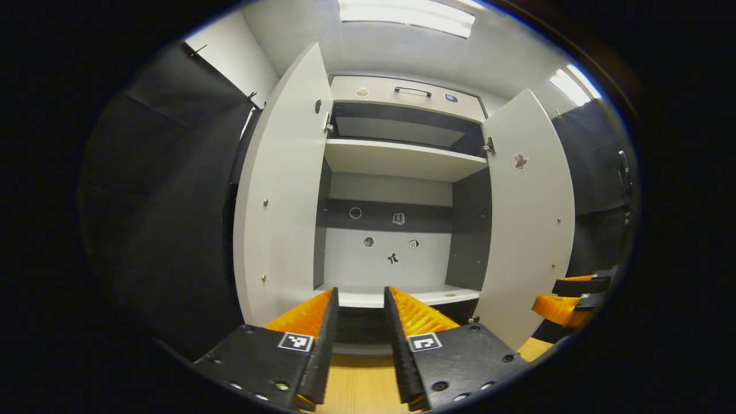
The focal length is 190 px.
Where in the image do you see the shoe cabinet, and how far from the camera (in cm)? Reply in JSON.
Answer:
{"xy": [397, 158], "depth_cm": 46.4}

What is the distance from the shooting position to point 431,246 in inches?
25.26

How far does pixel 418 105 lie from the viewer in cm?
38.4

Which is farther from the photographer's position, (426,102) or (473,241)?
(473,241)

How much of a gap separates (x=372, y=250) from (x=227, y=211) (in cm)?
72.4

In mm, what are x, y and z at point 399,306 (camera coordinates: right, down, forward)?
(23, 76, 109)

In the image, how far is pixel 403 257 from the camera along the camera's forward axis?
641 millimetres

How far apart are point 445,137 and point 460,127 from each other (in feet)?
0.302

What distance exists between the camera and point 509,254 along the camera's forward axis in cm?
32.0

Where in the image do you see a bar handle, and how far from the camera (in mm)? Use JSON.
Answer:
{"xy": [413, 90], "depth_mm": 393}

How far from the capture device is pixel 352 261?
638 millimetres

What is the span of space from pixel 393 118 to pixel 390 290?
0.507 metres

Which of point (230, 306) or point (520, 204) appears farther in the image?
point (230, 306)

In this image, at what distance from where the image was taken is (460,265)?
558 millimetres

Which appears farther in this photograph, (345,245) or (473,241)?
(345,245)

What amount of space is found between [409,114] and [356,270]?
23.88 inches

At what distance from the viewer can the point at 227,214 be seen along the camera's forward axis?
28.13 inches

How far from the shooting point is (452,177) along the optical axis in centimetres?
58.1

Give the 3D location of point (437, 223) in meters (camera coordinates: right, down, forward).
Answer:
(0.260, 0.056, 0.644)
